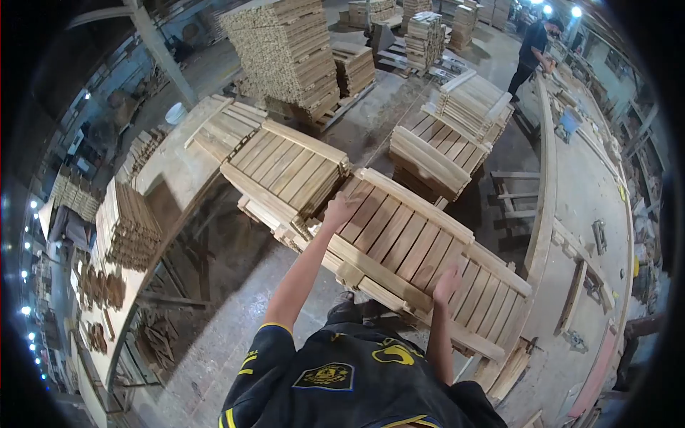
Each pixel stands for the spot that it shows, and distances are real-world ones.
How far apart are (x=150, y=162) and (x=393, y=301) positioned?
5.620 feet

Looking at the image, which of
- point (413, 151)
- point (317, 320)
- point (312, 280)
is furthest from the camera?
point (317, 320)

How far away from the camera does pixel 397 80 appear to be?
2.091 meters

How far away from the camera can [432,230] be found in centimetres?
64.0

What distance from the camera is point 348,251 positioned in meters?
0.635

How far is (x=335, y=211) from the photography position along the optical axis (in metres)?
0.562

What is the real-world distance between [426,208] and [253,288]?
52.90 inches

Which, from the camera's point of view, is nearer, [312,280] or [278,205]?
[312,280]

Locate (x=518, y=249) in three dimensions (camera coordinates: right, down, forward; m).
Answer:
(1.458, 0.236, 1.370)

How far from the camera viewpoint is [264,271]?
1503mm

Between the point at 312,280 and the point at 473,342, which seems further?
the point at 473,342

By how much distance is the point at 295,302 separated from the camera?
1.297 feet

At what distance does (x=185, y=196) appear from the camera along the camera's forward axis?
0.863 m

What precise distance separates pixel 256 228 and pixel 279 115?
122.4 centimetres

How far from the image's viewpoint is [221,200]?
1.724 metres

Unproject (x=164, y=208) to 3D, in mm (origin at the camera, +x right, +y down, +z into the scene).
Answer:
(-958, -68, 891)

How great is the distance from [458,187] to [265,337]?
0.944 metres

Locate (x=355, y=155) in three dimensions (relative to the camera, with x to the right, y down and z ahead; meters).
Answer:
(0.115, -0.554, 1.807)

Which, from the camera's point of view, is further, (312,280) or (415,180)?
(415,180)

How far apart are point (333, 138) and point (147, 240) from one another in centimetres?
165.6

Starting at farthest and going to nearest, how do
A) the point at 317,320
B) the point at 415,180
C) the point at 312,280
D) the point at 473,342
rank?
the point at 317,320, the point at 415,180, the point at 473,342, the point at 312,280

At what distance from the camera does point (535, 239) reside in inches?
27.15

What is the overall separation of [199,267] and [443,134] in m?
1.955
